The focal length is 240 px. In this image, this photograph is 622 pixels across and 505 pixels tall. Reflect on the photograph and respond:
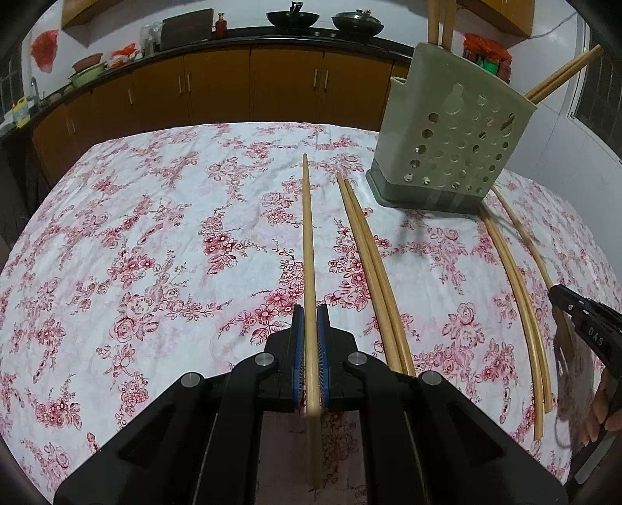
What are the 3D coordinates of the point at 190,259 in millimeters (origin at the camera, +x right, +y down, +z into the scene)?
(-82, 5, 149)

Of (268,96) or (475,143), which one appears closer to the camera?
(475,143)

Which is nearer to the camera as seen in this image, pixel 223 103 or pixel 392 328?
pixel 392 328

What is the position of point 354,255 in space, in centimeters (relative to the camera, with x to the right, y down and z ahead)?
(3.1, 0.2, 16.6)

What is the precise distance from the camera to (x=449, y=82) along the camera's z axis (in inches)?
4.43

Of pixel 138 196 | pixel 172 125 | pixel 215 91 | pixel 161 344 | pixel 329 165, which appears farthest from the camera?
pixel 172 125

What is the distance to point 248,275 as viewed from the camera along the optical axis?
147mm

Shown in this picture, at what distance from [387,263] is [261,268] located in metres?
0.087

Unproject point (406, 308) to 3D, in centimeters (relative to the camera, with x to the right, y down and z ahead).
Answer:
(6.1, 3.6, 14.2)

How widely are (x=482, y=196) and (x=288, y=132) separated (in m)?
0.249

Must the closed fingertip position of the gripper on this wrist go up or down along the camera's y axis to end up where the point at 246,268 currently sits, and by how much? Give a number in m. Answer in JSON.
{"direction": "up", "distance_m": 0.025}

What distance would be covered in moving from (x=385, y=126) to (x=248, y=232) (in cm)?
14.6

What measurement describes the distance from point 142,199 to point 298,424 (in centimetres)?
22.2

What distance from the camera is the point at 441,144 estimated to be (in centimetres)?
15.7

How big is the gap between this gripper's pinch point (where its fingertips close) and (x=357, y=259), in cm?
5.6

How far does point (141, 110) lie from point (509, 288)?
1769 millimetres

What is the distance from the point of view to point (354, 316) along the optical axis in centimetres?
13.6

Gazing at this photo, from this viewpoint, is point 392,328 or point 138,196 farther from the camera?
point 138,196

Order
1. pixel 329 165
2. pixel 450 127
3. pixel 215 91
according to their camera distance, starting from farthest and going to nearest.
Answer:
pixel 215 91, pixel 329 165, pixel 450 127

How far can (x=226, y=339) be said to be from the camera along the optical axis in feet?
0.391

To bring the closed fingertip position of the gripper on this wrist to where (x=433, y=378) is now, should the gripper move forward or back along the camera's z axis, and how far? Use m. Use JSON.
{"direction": "back", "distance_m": 0.067}

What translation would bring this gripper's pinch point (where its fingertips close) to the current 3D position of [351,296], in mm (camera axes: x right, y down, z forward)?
(25, -8, 14)

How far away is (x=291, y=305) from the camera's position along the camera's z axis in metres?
0.137

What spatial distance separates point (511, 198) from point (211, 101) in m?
1.431

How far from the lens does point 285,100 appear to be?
113.9cm

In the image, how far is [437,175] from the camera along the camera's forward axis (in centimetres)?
18.3

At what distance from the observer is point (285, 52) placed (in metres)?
0.917
